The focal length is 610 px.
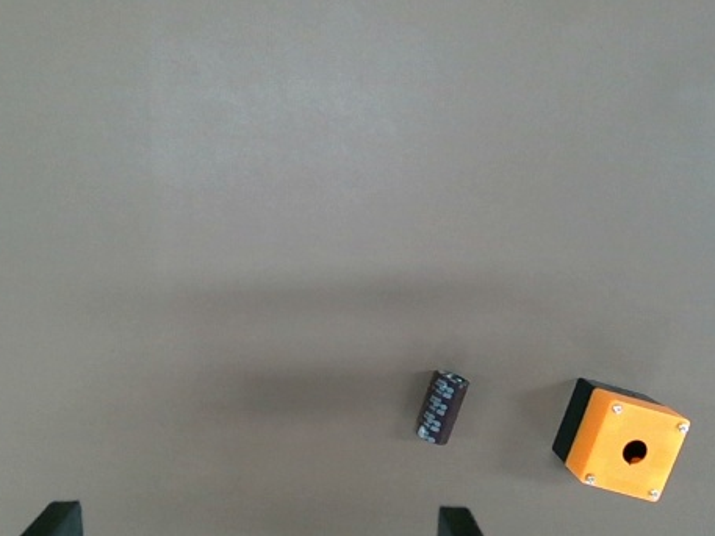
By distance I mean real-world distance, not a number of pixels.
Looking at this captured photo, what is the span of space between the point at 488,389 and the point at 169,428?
0.300 m

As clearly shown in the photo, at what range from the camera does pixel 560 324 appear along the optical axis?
56.3cm

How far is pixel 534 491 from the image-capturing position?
0.586 m

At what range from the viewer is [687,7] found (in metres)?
0.532

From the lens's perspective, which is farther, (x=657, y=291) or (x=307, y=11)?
(x=657, y=291)

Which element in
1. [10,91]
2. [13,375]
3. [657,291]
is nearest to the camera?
[10,91]

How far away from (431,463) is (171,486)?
24.9 centimetres

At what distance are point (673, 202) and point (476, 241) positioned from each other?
0.574 ft

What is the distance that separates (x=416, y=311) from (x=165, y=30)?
322mm

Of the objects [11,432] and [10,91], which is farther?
[11,432]

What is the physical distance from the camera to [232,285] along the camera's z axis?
20.99 inches

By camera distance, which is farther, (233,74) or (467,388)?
(467,388)

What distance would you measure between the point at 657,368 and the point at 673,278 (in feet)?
0.274

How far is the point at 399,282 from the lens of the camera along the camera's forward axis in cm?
54.5

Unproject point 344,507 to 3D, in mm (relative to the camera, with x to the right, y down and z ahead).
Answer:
(-12, 231, 572)

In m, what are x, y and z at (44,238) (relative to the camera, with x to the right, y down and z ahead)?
(-0.276, -0.027, 0.514)

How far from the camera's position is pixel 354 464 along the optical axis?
567 mm

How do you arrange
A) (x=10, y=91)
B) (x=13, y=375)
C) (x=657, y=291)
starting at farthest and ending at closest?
(x=657, y=291)
(x=13, y=375)
(x=10, y=91)

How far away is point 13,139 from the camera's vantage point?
50.0 centimetres

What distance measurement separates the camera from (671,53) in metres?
0.536

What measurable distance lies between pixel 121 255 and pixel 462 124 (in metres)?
0.317

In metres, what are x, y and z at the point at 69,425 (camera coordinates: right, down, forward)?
(-0.270, 0.148, 0.540)

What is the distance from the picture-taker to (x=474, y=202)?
1.773ft
